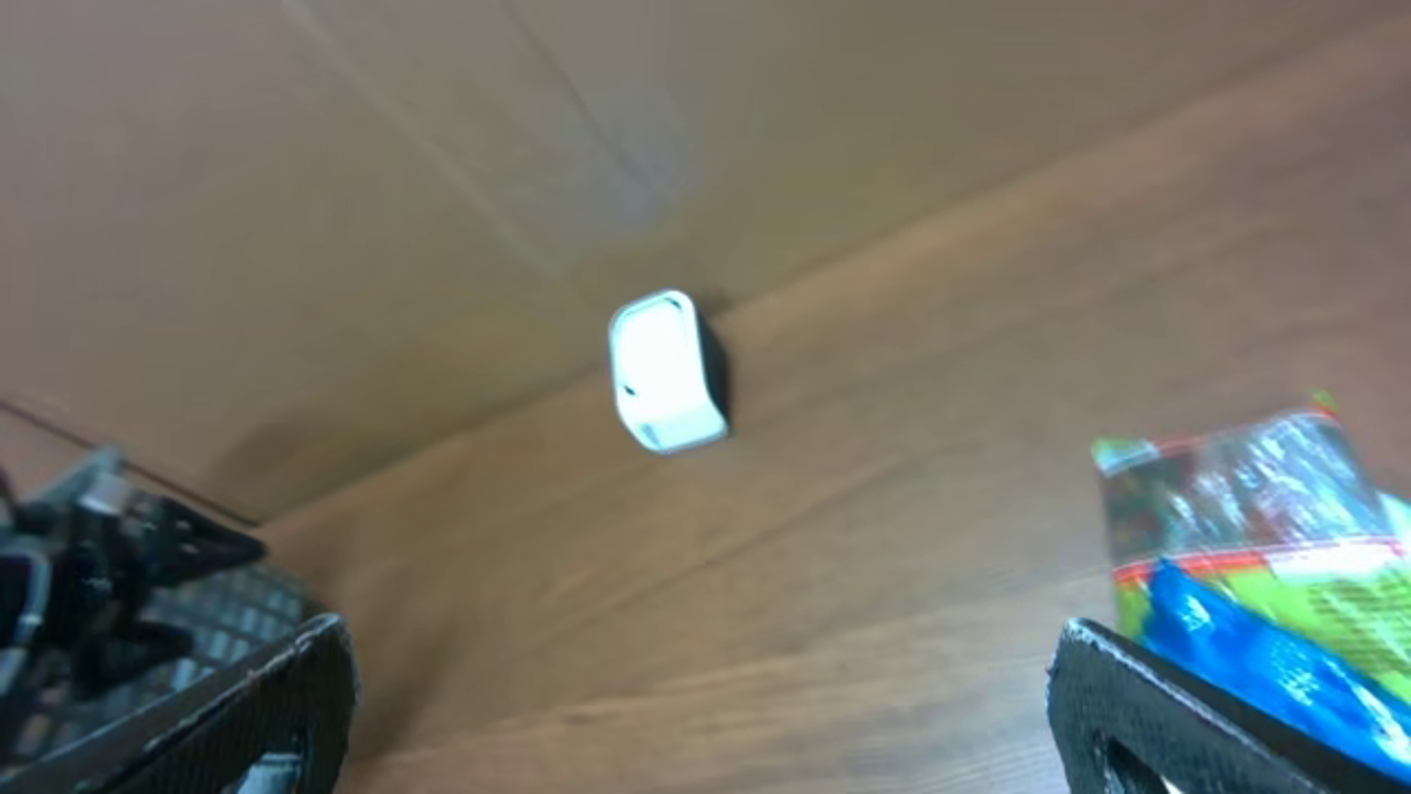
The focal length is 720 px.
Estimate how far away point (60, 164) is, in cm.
62.7
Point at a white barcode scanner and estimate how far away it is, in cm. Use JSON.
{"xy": [664, 349], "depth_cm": 65.5}
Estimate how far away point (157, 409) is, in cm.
87.1
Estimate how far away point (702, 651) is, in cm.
54.6
